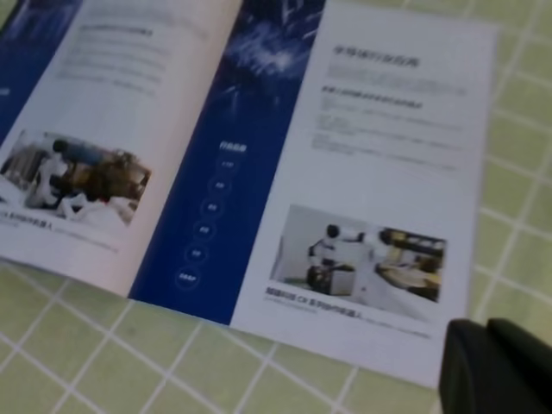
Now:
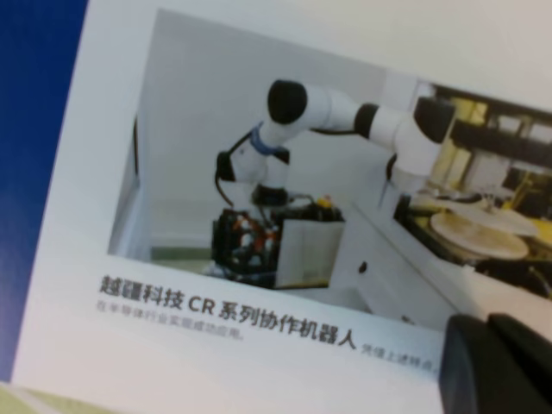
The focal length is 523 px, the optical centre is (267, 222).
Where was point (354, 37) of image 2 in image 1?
[354, 214]
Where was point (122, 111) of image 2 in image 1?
[268, 239]
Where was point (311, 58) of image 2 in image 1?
[338, 221]
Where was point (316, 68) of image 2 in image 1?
[340, 225]
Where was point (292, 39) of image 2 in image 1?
[331, 214]
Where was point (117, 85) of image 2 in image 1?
[266, 230]
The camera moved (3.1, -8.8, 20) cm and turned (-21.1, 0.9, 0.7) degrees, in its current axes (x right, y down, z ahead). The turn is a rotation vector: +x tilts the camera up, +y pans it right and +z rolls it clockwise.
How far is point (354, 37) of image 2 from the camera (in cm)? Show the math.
Same point in image 1: (354, 214)
Lens distortion: small
With the camera's turn undone = (354, 214) rotated by (21.1, -0.9, -0.7) degrees = (351, 10)
Parallax in y = 10 - 37 = -27 px
Pixels from centre = 10 - 222 = -212 px
Depth = (focal length · move down - pixels from centre · move ahead) / parallax = (523 · (-8.8) - (-212) · 20) / (-27) = (-4602.4 - (-4240)) / (-27) = -362.4 / (-27) = 13.4 cm
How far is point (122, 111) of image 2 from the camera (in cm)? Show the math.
Same point in image 1: (268, 239)
Lens distortion: small
With the camera's turn undone = (268, 239) rotated by (21.1, -0.9, -0.7) degrees = (258, 40)
Parallax in x = 258 - 122 = 136 px
Pixels from centre = 258 - 267 = -9 px
Depth = (focal length · move right - pixels from centre · move ahead) / parallax = (523 · 3.1 - (-9) · 20) / 136 = (1621.3 - (-180)) / 136 = 1801.3 / 136 = 13.2 cm
